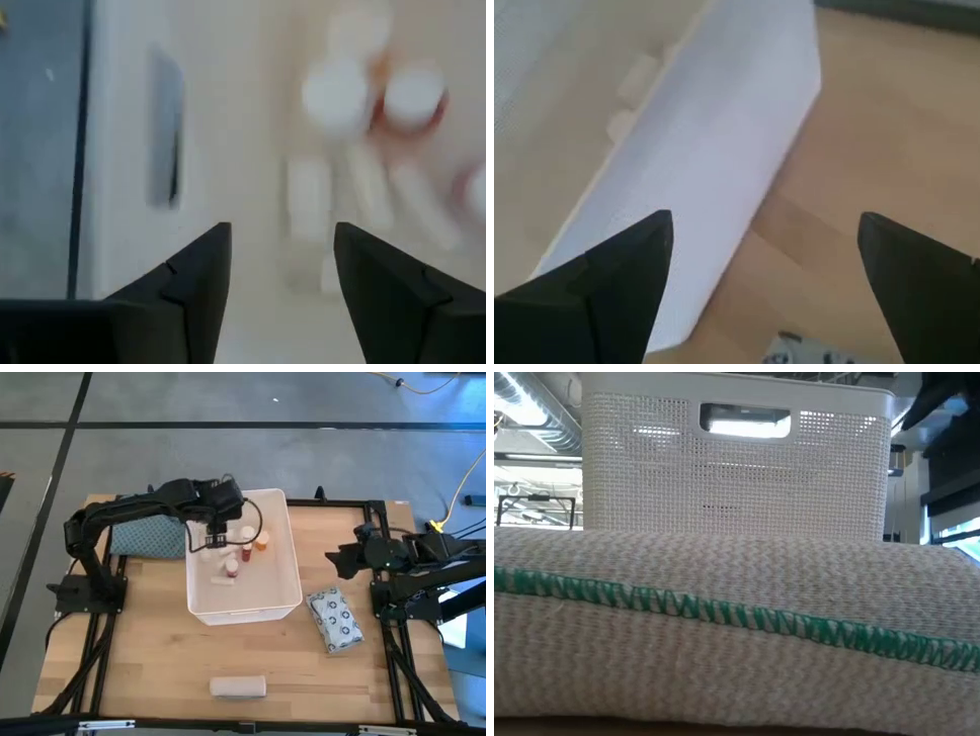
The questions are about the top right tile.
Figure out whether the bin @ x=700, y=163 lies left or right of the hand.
left
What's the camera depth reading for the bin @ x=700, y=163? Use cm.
24.7 cm
